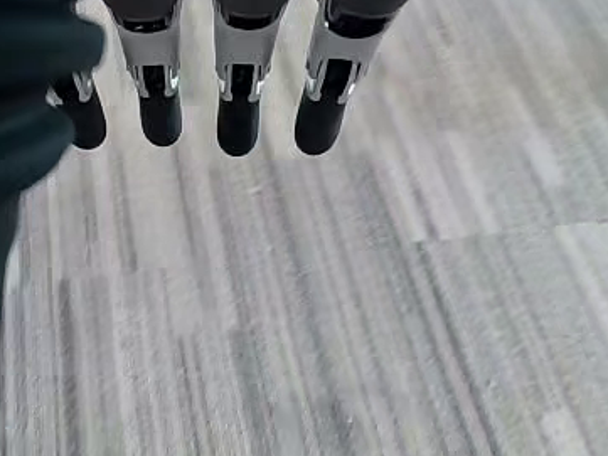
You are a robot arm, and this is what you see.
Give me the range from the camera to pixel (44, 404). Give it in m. 0.460m.
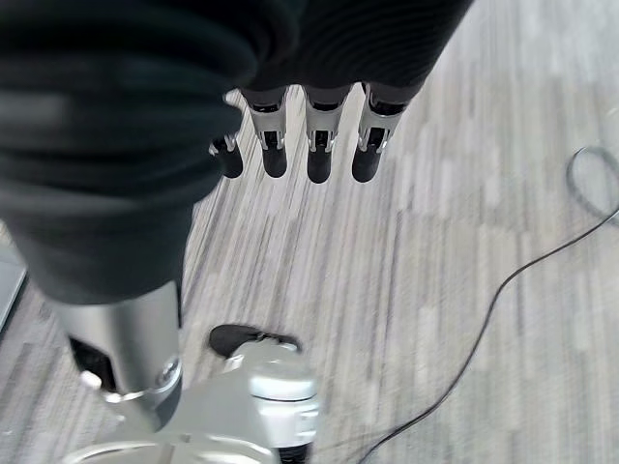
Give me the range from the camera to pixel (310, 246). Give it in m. 0.661m.
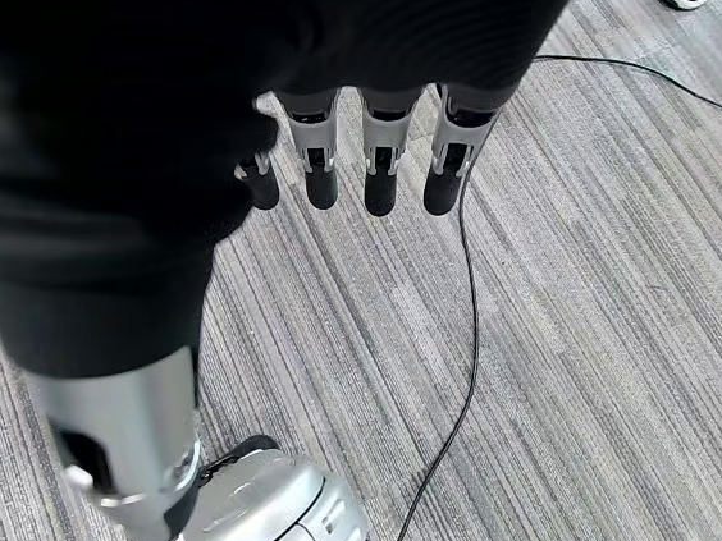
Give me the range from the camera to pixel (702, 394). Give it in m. 0.572m.
